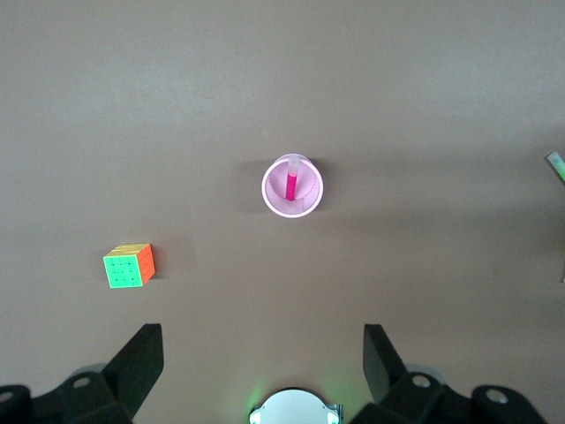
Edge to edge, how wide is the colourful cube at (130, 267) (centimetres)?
8.1 centimetres

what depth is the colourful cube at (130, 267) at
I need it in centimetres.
58.9 centimetres

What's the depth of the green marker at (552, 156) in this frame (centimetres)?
57.6 centimetres

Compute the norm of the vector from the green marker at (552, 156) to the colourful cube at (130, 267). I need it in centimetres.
74.6 centimetres

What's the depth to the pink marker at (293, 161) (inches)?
19.2 inches

